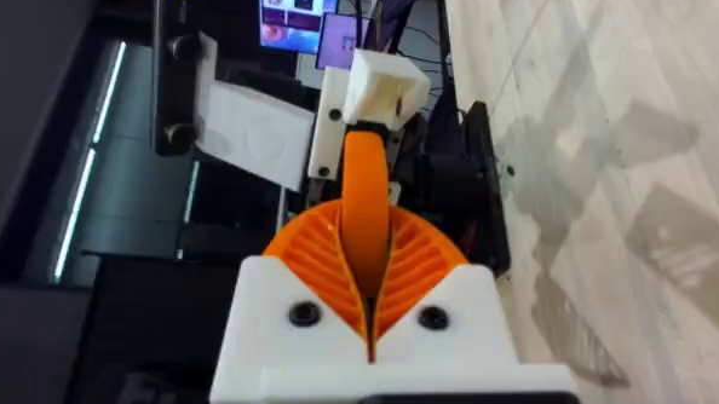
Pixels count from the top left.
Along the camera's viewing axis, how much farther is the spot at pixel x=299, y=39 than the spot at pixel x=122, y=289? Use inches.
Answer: 15.1 inches
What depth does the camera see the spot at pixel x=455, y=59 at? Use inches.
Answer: 24.8 inches
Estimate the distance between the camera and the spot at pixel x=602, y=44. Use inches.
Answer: 12.7 inches
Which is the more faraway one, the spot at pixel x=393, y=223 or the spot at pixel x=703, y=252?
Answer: The spot at pixel x=703, y=252
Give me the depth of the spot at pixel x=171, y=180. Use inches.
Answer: 116.0 inches
